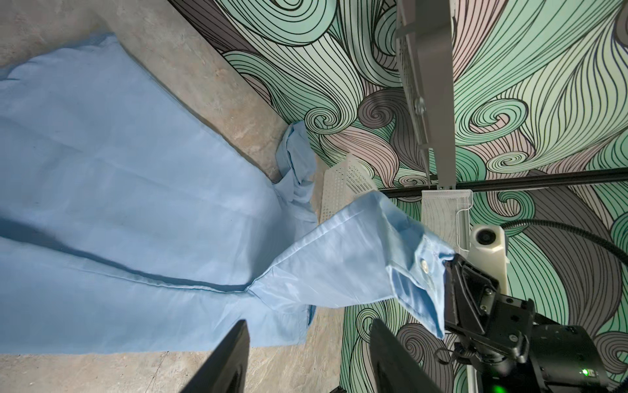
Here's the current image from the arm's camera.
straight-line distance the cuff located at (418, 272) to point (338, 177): 21.6 inches
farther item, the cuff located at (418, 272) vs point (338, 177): point (338, 177)
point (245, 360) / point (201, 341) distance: 13.9 inches
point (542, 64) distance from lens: 16.1 inches
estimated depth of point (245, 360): 3.5 inches
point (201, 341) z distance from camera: 14.4 inches
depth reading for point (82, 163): 10.6 inches
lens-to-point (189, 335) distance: 13.8 inches
